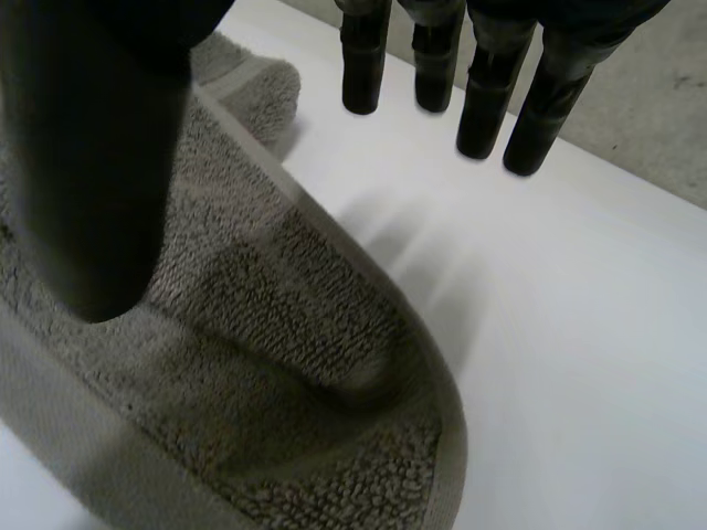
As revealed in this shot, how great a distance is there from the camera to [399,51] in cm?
58.7

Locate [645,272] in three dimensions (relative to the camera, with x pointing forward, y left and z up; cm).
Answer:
(31.0, -21.3, -0.8)

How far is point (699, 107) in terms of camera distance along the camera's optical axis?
0.473m

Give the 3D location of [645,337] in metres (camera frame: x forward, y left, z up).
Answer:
(0.249, -0.171, -0.044)

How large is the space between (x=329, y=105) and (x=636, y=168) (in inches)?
15.25

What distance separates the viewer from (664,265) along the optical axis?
13.04 inches

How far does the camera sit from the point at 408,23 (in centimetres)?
56.7

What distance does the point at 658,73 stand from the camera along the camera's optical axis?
0.475 metres

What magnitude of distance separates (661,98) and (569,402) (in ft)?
1.501

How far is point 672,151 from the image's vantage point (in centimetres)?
50.2

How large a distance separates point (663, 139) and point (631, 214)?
17.1 cm

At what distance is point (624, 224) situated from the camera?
1.230 ft

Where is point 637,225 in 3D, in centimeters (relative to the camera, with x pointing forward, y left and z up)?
(38.4, -25.7, 3.2)

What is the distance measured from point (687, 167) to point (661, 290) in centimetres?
30.4

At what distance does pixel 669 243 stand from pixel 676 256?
0.090 feet

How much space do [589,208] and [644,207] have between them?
0.352 feet

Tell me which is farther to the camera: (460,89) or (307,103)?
(460,89)

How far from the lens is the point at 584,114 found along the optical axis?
0.525 meters

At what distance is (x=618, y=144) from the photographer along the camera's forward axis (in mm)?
524
